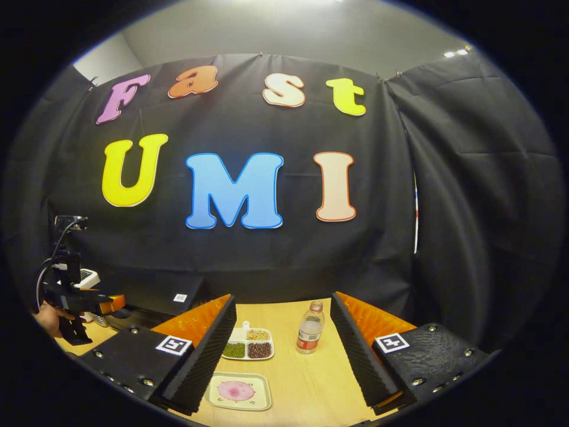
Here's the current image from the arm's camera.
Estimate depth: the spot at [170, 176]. 53.7 cm
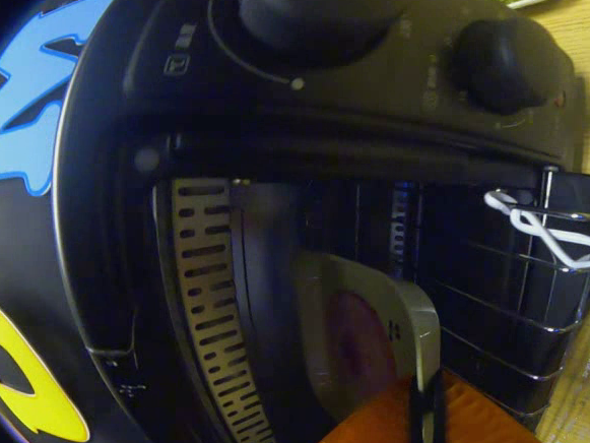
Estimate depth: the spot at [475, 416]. 8.0 cm
